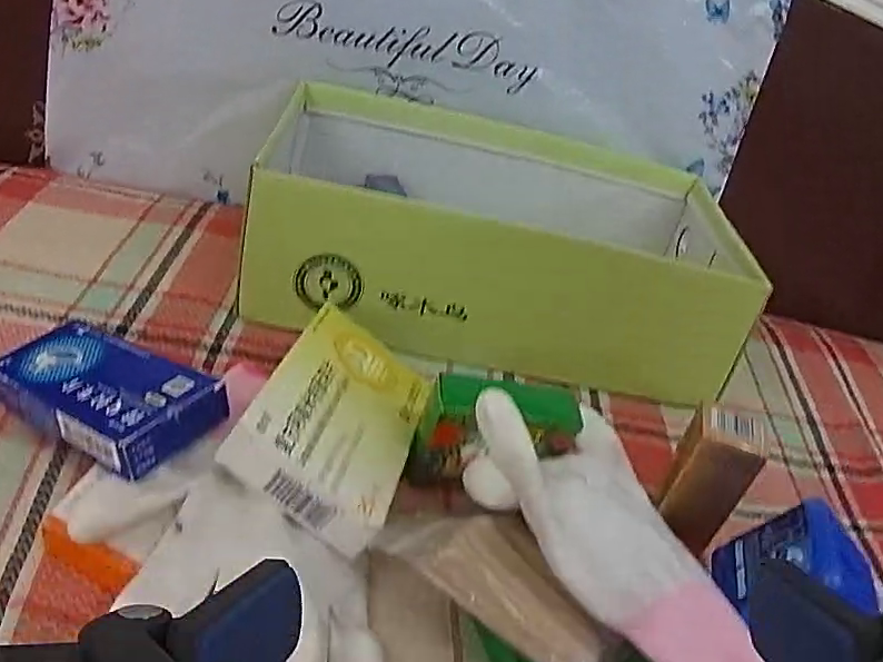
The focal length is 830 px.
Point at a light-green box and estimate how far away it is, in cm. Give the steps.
Location: (536, 255)
Edges: (249, 193), (764, 303)
Size in pixels = sqrt((764 - 249)^2 + (303 - 193)^2) = 527 px
Real size: about 27.1 cm
Distance = focal length * real size / size in pixels = 830 * 27.1 / 527 = 42.7 cm
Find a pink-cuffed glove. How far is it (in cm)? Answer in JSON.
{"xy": [611, 551], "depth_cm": 28.6}
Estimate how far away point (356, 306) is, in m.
0.417
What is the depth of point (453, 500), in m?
0.361
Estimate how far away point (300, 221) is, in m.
0.385
